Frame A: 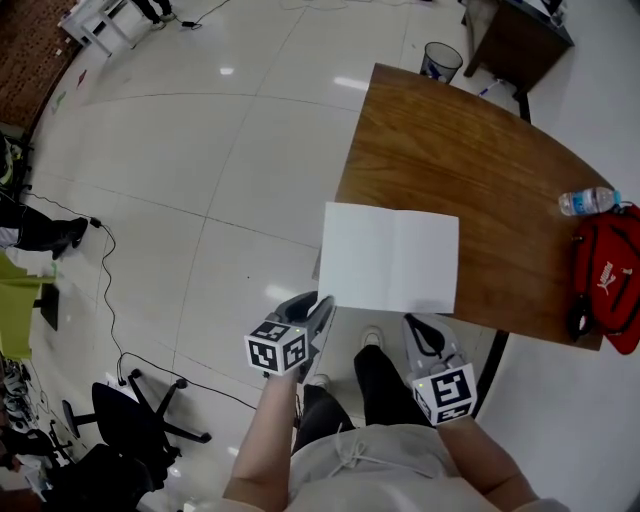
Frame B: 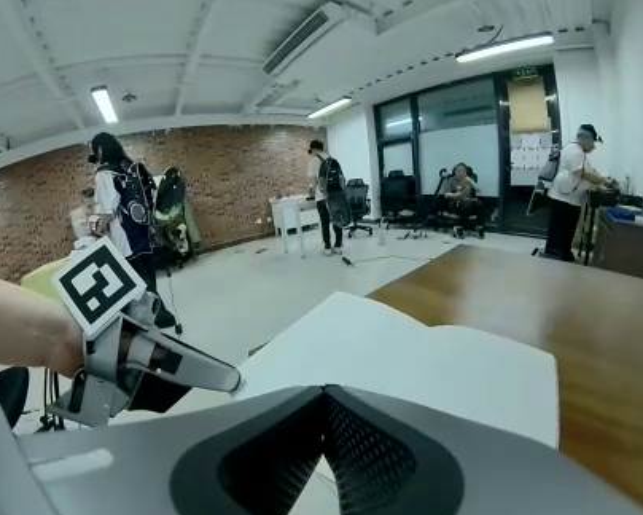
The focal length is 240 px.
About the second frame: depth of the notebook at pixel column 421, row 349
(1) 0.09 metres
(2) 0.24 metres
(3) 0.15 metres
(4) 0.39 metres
(2)
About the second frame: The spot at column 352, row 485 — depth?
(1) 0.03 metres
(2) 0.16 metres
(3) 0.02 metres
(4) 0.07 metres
(4)
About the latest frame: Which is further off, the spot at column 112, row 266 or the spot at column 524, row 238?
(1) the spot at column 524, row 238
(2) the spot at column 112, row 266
(1)
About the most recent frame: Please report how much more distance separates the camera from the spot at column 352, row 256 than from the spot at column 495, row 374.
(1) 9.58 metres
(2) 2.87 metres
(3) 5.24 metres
(2)
